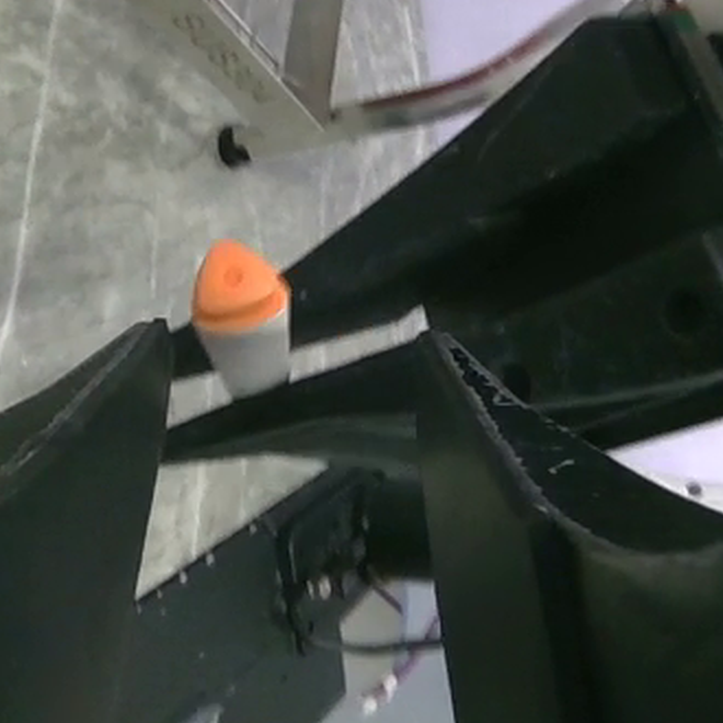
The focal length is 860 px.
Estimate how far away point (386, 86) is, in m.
0.645
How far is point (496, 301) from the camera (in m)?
0.166
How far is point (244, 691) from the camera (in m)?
0.403
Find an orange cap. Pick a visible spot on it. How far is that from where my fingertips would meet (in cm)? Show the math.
Where the fingertips would meet: at (291, 346), depth ~ 14.9 cm
Orange cap: at (237, 294), depth ~ 11.2 cm
Forward = object depth - fingertip depth = 11.2 - 14.9 = -3.7 cm
Right of the fingertips ~ -0.6 cm
Down from the fingertips ~ -1.1 cm
Total distance = sqrt(forward**2 + right**2 + down**2) = sqrt((-3.7)**2 + (-0.6)**2 + (-1.1)**2) = 3.9 cm
